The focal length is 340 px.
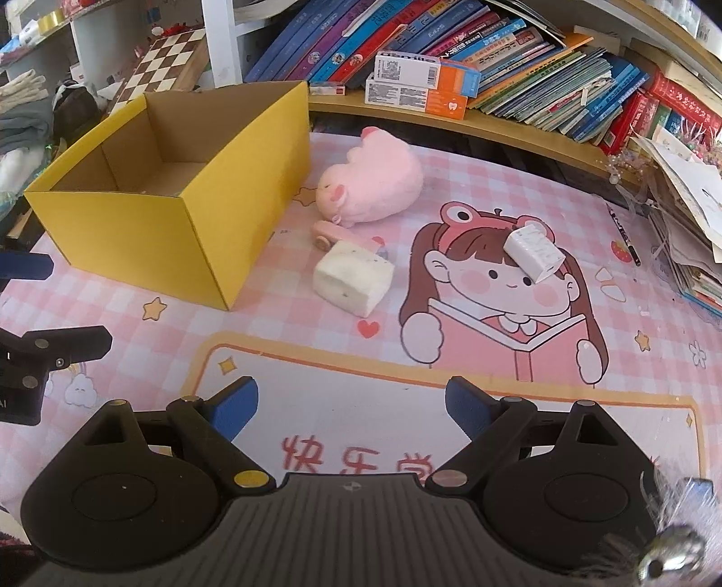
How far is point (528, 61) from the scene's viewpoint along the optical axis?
353 millimetres

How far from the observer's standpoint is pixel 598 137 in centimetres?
41.4

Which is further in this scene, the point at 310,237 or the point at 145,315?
the point at 310,237

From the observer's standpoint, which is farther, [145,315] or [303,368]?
[145,315]

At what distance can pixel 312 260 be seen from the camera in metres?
0.302

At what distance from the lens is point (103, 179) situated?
0.310 metres

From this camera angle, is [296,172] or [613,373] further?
[296,172]

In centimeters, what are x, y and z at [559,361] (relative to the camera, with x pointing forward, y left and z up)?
(24.5, -17.9, -5.2)

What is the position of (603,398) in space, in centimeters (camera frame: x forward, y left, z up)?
(22.3, -22.0, -8.5)

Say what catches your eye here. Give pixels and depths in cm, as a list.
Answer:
- speckled white sponge block (354, 281): 25.1 cm
- pink checked cartoon desk mat (315, 325): 26.3 cm
- pink plush pig (370, 182): 28.9 cm
- white charger plug (534, 252): 28.2 cm
- small pink wooden toy car (336, 235): 28.9 cm

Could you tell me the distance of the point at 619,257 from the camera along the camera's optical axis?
0.327 metres

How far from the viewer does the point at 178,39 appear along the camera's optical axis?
1.277 ft

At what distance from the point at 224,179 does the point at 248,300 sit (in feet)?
0.343

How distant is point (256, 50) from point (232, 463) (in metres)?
0.619

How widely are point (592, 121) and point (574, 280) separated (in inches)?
12.95

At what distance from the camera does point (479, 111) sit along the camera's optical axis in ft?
1.464

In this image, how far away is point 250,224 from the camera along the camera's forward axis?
269 millimetres

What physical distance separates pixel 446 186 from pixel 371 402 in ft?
0.907
